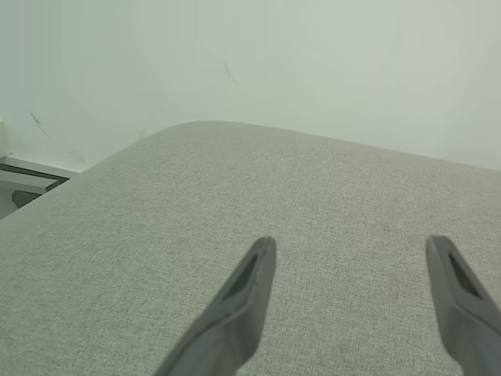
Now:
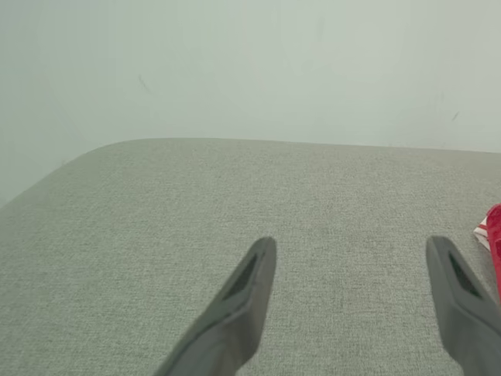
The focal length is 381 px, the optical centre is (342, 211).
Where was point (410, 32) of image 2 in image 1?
[485, 53]
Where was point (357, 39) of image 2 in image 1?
[431, 54]
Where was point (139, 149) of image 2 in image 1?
[221, 129]
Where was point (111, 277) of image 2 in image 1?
[199, 238]
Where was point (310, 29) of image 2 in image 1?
[388, 38]
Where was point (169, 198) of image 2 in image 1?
[248, 178]
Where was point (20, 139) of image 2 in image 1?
[108, 105]
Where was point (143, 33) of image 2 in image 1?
[234, 24]
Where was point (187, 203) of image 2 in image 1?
[265, 184]
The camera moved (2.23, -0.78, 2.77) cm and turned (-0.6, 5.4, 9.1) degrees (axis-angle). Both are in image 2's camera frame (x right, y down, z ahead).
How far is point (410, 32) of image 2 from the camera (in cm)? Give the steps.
In image 1: (485, 53)
Lens distortion: small
Without the rotation = (485, 53) rotated by (0.6, -5.4, -9.1) degrees = (420, 35)
Parallax in x = 420 - 410 = 10 px
Pixels from centre = 420 - 342 = 78 px
Depth = (focal length * move right - pixels from centre * move ahead) / parallax = (381 * 2.23 - 78 * 2.77) / 10 = (849.63 - 216.06) / 10 = 633.57 / 10 = 63.4 cm
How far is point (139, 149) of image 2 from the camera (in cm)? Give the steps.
In image 1: (221, 129)
Lens distortion: small
Without the rotation = (221, 129) rotated by (0.6, -5.4, -9.1) degrees = (168, 146)
Parallax in x = 168 - 139 = 29 px
Pixels from centre = 168 - 342 = -174 px
Depth = (focal length * move right - pixels from centre * move ahead) / parallax = (381 * 2.23 - (-174) * 2.77) / 29 = (849.63 - (-481.98)) / 29 = 1331.61 / 29 = 45.9 cm
